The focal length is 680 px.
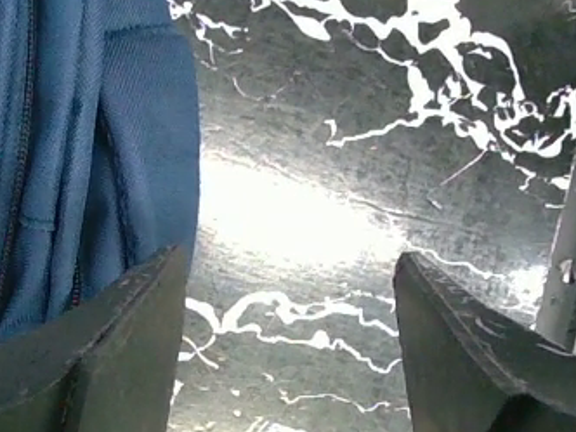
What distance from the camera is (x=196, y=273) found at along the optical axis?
260 mm

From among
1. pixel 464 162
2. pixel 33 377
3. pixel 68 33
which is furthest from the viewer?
pixel 464 162

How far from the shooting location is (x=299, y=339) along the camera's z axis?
274 mm

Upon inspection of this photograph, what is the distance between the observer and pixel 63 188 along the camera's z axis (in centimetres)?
18.1

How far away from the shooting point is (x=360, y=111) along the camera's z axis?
0.906 ft

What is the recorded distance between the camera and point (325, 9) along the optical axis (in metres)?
0.269

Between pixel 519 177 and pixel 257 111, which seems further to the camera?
pixel 519 177

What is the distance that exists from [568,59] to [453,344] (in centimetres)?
25.3

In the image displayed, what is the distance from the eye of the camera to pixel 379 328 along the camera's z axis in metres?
0.285

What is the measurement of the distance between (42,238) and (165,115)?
50 mm

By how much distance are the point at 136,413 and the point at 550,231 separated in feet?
0.821

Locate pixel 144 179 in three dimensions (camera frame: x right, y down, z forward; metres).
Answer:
(-0.040, -0.010, 0.192)

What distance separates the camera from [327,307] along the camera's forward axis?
10.91 inches

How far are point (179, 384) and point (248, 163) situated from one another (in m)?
0.088

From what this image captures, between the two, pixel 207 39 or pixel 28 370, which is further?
pixel 207 39

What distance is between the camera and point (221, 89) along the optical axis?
0.845 feet

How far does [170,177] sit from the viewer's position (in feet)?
0.659

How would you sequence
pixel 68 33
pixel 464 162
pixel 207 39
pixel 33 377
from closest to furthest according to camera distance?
pixel 33 377 → pixel 68 33 → pixel 207 39 → pixel 464 162

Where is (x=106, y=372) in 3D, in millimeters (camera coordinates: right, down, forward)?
(-24, 20, 89)

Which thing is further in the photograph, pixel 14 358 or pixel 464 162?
pixel 464 162

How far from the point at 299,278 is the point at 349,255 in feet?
0.076

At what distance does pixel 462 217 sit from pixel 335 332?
0.246 ft

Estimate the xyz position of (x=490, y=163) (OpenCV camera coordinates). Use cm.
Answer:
(9.0, -2.3, 29.7)
